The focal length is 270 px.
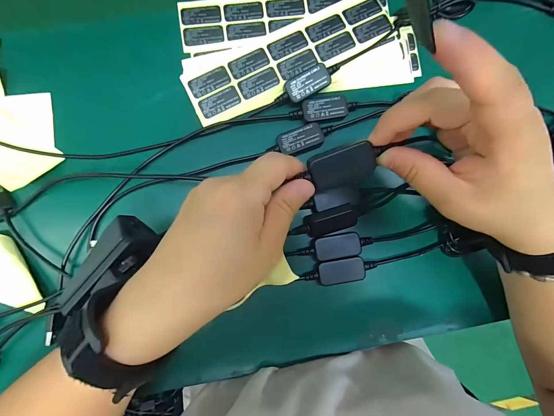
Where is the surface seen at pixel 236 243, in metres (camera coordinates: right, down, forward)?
(-0.021, 0.019, 0.144)

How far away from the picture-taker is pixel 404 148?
168 mm

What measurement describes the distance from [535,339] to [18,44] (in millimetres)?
517

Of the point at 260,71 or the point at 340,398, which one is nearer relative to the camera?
the point at 340,398

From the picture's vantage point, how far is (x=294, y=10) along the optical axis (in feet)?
0.88

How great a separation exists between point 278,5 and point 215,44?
0.07m

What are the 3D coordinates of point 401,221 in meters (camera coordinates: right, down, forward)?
(0.123, 0.013, 0.270)

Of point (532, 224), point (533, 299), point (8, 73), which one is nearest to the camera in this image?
point (532, 224)

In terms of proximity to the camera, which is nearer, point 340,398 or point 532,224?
point 532,224

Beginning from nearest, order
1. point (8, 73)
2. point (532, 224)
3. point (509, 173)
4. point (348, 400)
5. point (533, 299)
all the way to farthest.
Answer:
point (509, 173)
point (532, 224)
point (348, 400)
point (533, 299)
point (8, 73)

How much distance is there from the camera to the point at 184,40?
0.26 metres

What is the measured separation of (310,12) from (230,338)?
1.064 ft

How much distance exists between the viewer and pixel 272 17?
26.6cm

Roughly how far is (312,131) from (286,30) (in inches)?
4.02

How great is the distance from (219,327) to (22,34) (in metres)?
0.33

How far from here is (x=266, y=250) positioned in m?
0.15

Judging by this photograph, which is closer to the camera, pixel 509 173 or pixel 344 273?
pixel 509 173

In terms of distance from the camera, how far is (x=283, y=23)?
0.869 feet

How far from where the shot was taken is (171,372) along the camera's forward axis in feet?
0.74

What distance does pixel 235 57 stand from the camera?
0.26 metres

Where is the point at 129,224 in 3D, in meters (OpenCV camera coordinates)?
(-0.102, 0.011, 0.189)

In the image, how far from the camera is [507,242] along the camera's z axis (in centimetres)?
17.0

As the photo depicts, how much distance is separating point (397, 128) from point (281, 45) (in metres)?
0.16
